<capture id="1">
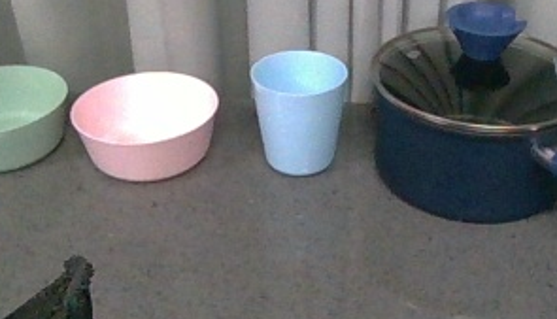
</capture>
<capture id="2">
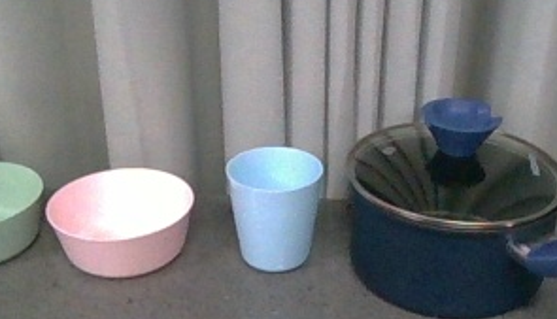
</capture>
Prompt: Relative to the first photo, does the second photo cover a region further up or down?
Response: up

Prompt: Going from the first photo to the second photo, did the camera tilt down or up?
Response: up

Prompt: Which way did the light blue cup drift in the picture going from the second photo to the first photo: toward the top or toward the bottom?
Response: toward the top

